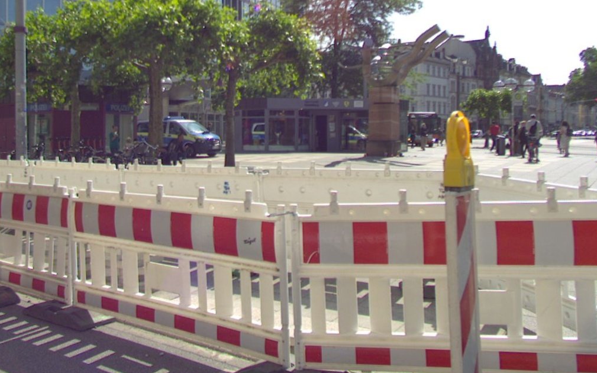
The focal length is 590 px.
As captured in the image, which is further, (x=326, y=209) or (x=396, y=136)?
(x=396, y=136)

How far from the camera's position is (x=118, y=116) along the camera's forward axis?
80.3ft

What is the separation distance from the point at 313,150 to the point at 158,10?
22.1 metres

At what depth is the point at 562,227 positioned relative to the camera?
3744 mm

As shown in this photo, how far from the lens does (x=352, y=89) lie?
5111 centimetres

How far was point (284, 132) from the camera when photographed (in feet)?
127

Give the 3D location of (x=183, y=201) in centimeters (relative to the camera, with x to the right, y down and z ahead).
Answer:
(-143, 18, 726)

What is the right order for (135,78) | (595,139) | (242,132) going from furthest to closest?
1. (242,132)
2. (595,139)
3. (135,78)

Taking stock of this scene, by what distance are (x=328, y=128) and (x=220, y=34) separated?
21.0 meters

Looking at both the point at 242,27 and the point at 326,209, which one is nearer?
the point at 326,209

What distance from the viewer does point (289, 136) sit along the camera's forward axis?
42.3 m

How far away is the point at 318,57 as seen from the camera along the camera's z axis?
65.3 feet

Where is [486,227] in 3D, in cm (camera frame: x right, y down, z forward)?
(158, 33, 553)

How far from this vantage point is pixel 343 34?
183ft

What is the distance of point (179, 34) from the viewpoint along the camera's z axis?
15.2 meters

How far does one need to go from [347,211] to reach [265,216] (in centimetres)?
94

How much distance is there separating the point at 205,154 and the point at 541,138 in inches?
557

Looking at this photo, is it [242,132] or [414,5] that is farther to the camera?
[242,132]

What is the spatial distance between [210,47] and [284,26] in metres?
2.96

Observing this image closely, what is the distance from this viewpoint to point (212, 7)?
16.4 m

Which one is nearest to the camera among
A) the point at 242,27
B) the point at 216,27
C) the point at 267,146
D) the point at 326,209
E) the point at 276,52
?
the point at 326,209

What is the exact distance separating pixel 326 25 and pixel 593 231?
50.0 metres

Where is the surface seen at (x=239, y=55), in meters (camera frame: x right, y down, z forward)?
(-1.86, -4.05, 18.65)
